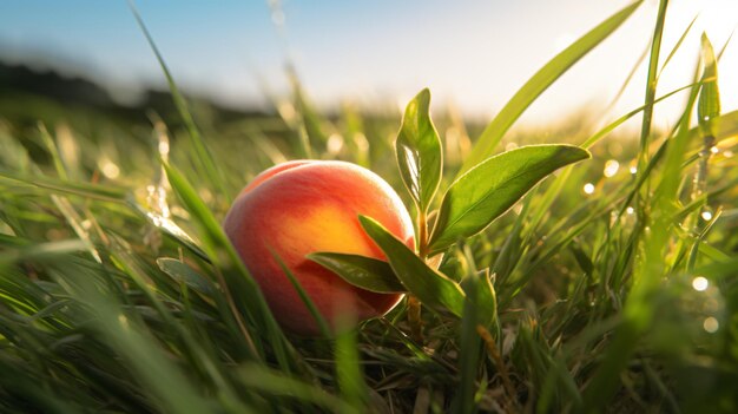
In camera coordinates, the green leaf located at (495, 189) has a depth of 12.2 inches.
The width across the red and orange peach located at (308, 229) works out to 2.8 inches.
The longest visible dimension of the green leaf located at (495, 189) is 2.4 inches.
